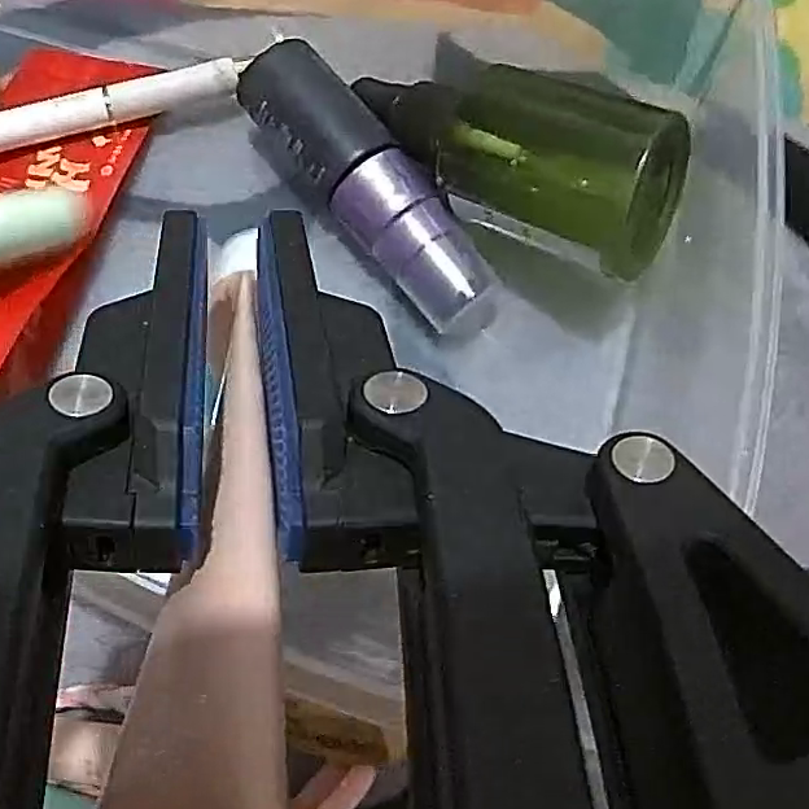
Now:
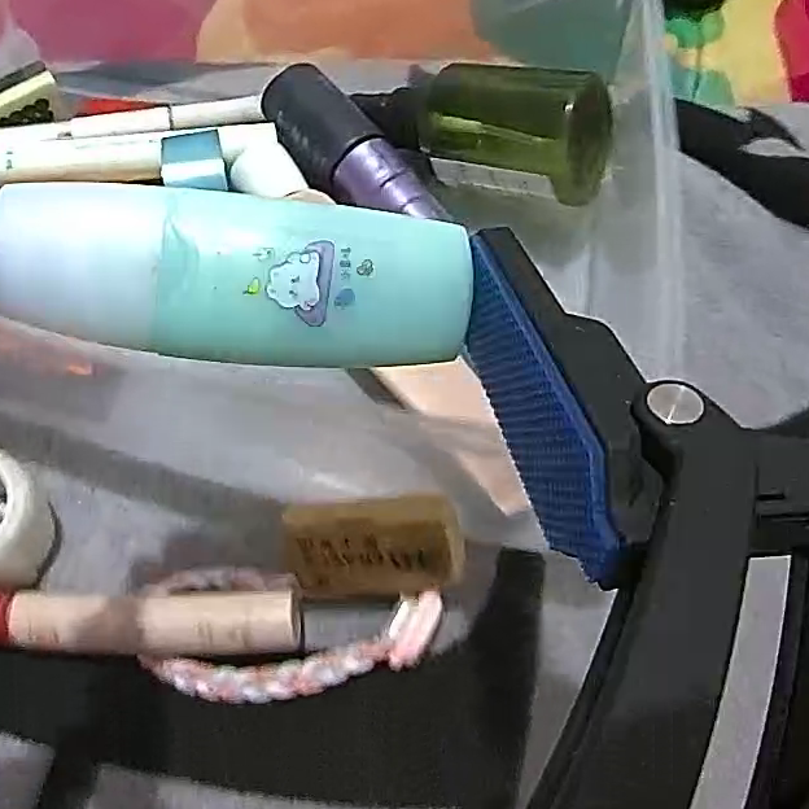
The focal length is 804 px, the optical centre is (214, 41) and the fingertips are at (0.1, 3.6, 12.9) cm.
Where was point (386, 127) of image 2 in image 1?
[401, 132]
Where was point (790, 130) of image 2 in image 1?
out of view
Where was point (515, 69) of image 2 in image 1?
[571, 83]
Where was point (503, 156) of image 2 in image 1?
[544, 206]
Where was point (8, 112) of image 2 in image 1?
out of view
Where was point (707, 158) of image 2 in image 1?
[793, 220]
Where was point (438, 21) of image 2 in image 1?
out of view
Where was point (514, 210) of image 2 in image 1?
[545, 267]
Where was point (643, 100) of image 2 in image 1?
[726, 131]
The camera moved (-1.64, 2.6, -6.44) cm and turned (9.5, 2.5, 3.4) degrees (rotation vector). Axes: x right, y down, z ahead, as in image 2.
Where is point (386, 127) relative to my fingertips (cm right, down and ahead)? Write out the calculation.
Match in image 1: (401, 132)
Lens distortion: small
Corrected for the turn = (401, 132) rotated by (-9.5, -2.5, -3.4) degrees = (379, 259)
Shift in y = 259 - 127 = 132 px
Pixels from centre = 259 - 41 = 218 px
Depth = (focal length * move down - pixels from centre * move ahead) / shift = (804 * 2.6 - 218 * (-6.44)) / 132 = (2090.4 - (-1403.92)) / 132 = 3494.32 / 132 = 26.5 cm
Right of the camera ≈ 5.8 cm
Down from the camera ≈ 2.9 cm
Offset = (right, down, depth) - fingertips = (5.8, 2.9, 26.5) - (0.1, 3.6, 12.9) = (5.7, -0.7, 13.6) cm
Would closing now pinch that exact spot? no
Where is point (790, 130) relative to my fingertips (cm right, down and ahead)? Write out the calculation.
Match in image 1: out of view, so can't triangulate
Estimated depth ≈ 25.0 cm
Right of the camera ≈ 22.2 cm
Down from the camera ≈ 3.4 cm
Offset = (right, down, depth) - fingertips = (22.2, 3.4, 25.0) - (0.1, 3.6, 12.9) = (22.1, -0.2, 12.1) cm
Would closing now pinch that exact spot? no
